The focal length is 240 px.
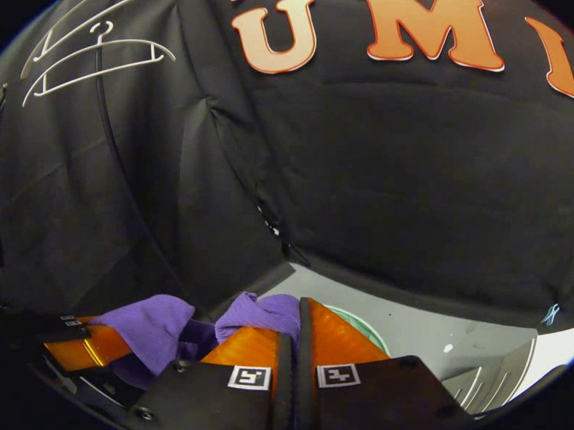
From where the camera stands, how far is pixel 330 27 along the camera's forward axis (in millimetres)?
455

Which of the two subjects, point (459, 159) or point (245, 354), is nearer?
point (245, 354)

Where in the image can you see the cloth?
[150,325]

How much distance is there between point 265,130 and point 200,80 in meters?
0.417

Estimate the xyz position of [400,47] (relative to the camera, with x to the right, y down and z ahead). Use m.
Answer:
(0.287, -0.476, 0.399)

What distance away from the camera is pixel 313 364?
0.077 metres

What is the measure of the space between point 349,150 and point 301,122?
0.668 ft

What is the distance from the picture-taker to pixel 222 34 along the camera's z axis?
0.669m

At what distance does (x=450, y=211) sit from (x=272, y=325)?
0.720 metres

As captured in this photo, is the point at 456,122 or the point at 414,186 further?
the point at 414,186

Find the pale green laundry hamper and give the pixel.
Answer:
(368, 329)

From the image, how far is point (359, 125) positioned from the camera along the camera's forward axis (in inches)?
25.05

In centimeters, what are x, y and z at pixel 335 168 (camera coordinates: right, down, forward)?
(16.9, -18.1, 78.5)

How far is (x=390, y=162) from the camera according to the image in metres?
0.646

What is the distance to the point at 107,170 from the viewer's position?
2.270 feet

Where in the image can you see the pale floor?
[451, 343]

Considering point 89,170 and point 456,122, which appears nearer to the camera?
point 456,122

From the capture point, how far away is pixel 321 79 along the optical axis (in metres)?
0.603

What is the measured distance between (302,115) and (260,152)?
12.69 inches

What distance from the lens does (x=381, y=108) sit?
55.9 cm
